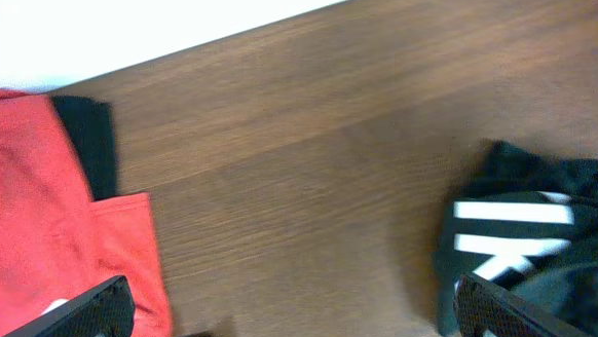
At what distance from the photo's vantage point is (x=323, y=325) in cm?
33.6

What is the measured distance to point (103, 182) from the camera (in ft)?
1.179

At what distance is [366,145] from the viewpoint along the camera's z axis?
37.0 cm

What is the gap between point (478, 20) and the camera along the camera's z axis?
39.6 cm

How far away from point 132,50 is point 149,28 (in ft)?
0.136

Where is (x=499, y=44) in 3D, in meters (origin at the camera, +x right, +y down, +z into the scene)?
(0.235, -0.145, 0.390)

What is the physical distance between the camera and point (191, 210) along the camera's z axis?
0.360m

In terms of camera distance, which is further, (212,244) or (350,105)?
(350,105)

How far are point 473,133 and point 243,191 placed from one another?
0.263 metres

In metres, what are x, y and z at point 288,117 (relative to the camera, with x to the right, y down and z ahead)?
(-0.012, -0.057, 0.377)

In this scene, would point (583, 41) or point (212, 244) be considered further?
point (583, 41)

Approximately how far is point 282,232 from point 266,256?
29 mm

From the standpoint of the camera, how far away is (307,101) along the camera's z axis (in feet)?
1.248

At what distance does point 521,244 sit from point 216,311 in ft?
0.959

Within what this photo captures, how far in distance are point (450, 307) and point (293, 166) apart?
0.675 ft

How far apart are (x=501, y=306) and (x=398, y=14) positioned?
39.5 cm

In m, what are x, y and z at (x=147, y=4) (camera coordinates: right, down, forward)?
(-0.143, -0.155, 0.315)

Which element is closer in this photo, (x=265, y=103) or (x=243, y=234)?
(x=243, y=234)

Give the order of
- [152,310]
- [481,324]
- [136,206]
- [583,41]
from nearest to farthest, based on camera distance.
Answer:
[481,324]
[152,310]
[136,206]
[583,41]

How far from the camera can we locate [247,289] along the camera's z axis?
34.4 centimetres

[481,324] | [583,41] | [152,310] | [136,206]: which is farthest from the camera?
[583,41]

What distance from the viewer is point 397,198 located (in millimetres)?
359

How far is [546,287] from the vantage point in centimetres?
27.9
